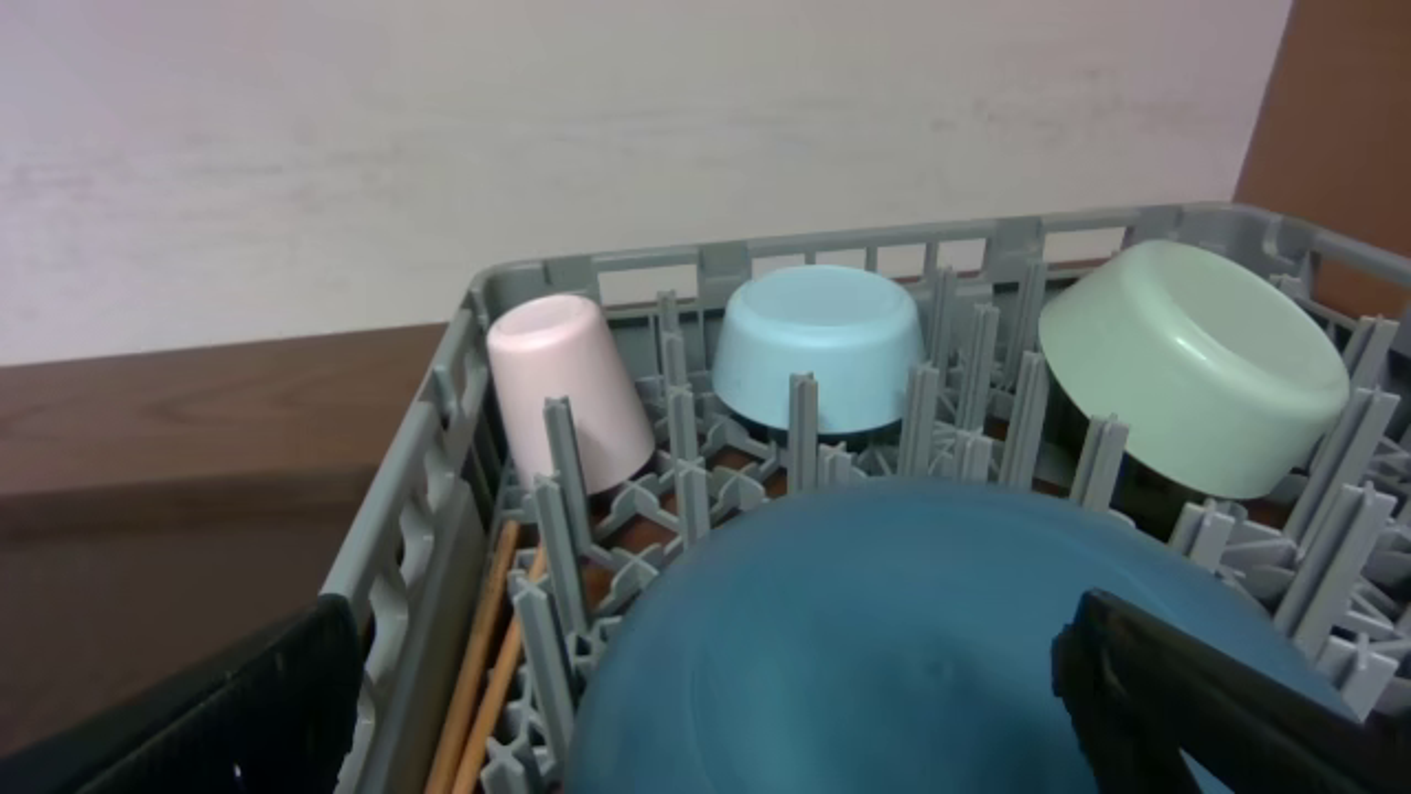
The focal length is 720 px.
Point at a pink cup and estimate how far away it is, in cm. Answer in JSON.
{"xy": [556, 360], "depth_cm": 33.1}
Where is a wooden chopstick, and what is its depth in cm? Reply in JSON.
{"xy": [508, 662], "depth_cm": 27.3}
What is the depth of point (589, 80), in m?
0.53
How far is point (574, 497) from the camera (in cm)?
32.1
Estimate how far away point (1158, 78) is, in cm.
56.4
